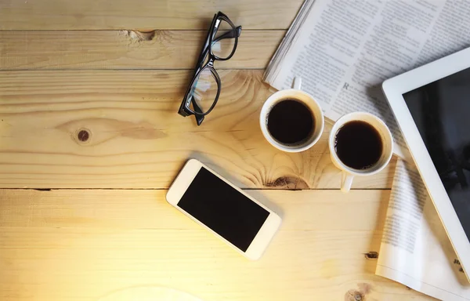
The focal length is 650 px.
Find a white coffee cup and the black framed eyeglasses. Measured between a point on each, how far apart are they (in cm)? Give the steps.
White coffee cup: at (373, 168), depth ≈ 68.3 cm
Black framed eyeglasses: at (206, 70), depth ≈ 72.7 cm
Gap in the image plane ≈ 20.9 cm
Depth gap = 72.7 - 68.3 = 4.4 cm
Straight-line distance = √(gap in the image plane² + depth gap²) = √(20.9² + 4.4²) = 21.4 cm
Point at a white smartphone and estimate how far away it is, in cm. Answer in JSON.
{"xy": [223, 209], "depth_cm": 71.4}
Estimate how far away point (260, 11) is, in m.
0.735
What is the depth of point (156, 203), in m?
0.724
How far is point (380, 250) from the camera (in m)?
0.712
